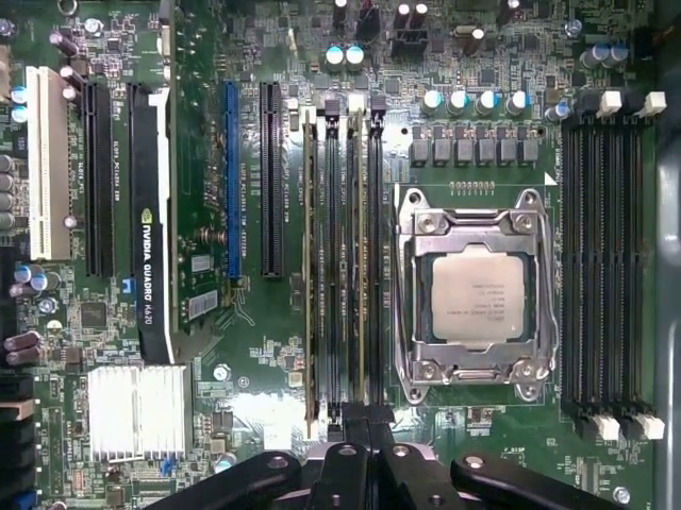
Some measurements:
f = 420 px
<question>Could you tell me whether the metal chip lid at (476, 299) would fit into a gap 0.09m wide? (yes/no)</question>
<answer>yes</answer>
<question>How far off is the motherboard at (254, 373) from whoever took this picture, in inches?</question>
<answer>Its depth is about 8.0in.</answer>
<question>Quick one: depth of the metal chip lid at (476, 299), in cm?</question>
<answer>19.6cm from the camera.</answer>
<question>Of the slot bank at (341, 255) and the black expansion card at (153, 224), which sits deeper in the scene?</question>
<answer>That would be the slot bank.</answer>
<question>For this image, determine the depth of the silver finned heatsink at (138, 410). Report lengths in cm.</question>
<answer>I'd say 19.2cm.</answer>
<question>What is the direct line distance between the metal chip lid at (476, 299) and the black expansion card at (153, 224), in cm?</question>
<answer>approx 14.1cm</answer>
